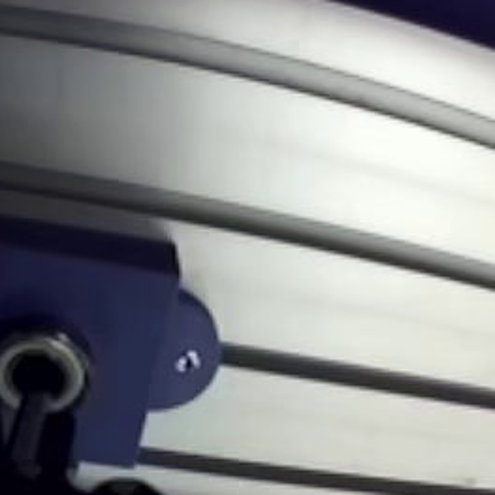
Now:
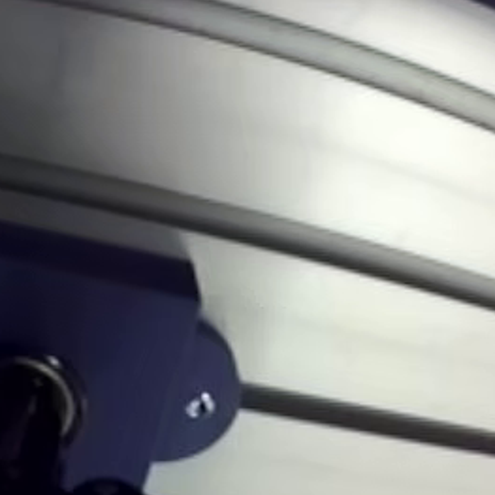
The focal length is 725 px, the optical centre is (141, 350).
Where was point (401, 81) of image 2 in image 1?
[344, 88]
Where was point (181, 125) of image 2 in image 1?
[162, 135]
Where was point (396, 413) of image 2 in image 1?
[359, 366]
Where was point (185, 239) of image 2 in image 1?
[169, 227]
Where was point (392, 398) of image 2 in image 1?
[353, 353]
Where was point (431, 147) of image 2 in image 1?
[372, 142]
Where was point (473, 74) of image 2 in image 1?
[405, 79]
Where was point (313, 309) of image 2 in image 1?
[279, 280]
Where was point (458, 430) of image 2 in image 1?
[416, 380]
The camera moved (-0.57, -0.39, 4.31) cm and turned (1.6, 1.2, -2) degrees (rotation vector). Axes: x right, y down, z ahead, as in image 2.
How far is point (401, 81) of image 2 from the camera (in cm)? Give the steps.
In image 1: (344, 88)
Lens distortion: too large to triangulate
Estimated depth ≈ 17.1 cm
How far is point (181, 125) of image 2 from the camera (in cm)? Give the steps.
In image 1: (162, 135)
Lens distortion: too large to triangulate
Estimated depth ≈ 17.2 cm
